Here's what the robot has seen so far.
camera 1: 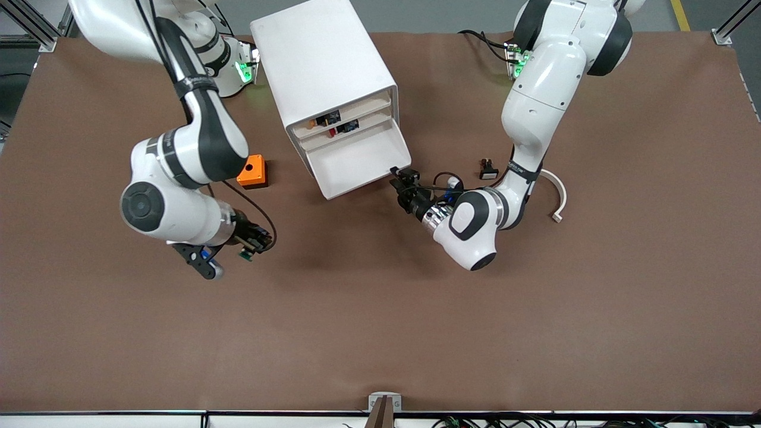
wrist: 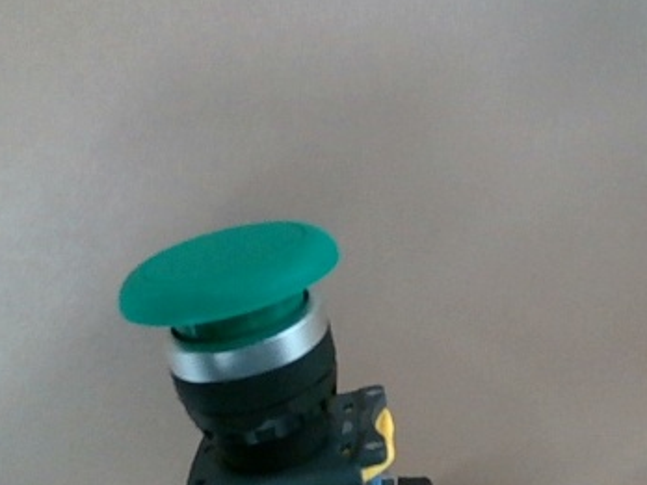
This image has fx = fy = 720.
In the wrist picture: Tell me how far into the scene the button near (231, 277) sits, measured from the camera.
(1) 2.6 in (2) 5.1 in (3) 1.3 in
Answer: 2
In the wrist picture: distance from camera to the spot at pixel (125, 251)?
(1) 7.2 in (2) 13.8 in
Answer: 2
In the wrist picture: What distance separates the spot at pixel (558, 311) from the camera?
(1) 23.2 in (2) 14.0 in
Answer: 2
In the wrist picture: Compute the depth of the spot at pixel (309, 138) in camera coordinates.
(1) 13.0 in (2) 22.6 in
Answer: 1
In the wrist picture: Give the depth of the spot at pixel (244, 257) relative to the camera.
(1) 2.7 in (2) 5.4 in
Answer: 2
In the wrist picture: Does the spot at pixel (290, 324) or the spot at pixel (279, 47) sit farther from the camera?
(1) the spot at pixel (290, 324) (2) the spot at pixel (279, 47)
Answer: 2
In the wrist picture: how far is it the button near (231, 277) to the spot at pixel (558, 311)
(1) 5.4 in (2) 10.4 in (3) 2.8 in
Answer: 2
